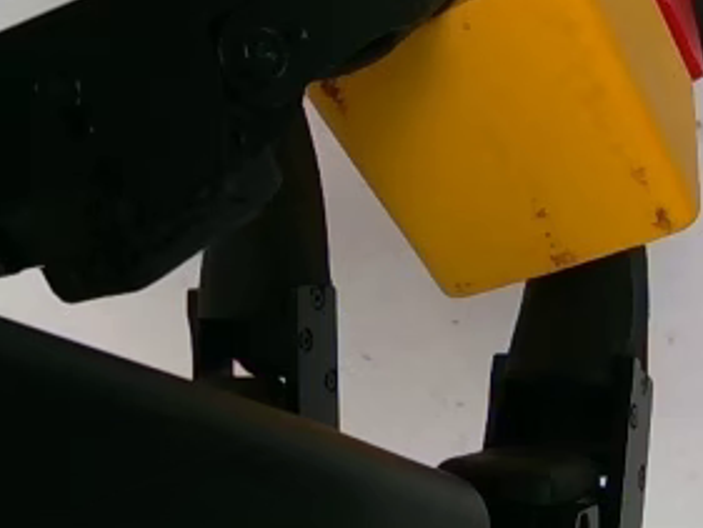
Depth reading at the spot at pixel 669,384? Tell me briefly.
=> About 30.5 centimetres.
Distance of the spot at pixel 661,494 from the lens? Answer in a sentence.
=> I'd estimate 33.9 centimetres.
What is the depth value of the spot at pixel 171,314? Answer in a sentence.
=> The depth is 32.4 centimetres.
Between the spot at pixel 356,191 and the spot at pixel 661,494, how far is it? Answer in a sentence.
=> It's about 15.8 centimetres.
Distance, the spot at pixel 58,321 to the spot at pixel 669,384? Tell me briefly.
=> Best guess: 19.8 centimetres.
Can you measure the spot at pixel 691,499 to the spot at pixel 171,314? Tell me briefly.
=> Estimated: 18.9 centimetres.
how far away is the spot at pixel 58,321 from the camera in this shot
Tell me briefly.
=> 33.0 centimetres from the camera.
